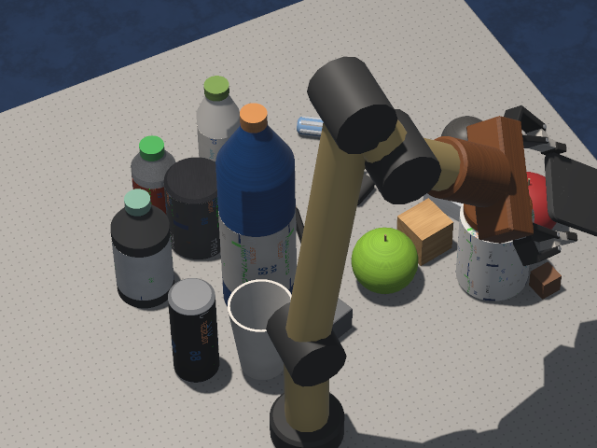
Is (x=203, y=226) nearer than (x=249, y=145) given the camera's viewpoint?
No

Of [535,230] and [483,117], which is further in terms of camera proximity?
[483,117]

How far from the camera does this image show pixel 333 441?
8.059 feet

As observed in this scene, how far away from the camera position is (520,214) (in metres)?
2.26

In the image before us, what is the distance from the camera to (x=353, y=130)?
6.855 ft

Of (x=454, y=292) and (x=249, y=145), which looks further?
(x=454, y=292)

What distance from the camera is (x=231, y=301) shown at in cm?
249.0

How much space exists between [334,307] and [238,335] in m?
0.21

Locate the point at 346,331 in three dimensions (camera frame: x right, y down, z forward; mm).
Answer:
(56, 126, 2586)

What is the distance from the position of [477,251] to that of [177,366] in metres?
0.37

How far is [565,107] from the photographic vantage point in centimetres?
367.8

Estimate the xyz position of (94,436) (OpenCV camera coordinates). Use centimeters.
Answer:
(-23.0, 24.0, 249.4)

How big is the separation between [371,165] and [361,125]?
0.07 meters

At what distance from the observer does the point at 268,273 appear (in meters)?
2.53

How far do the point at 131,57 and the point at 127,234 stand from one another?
1.27m

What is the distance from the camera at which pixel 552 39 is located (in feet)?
12.41

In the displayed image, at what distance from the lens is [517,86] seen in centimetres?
284.4
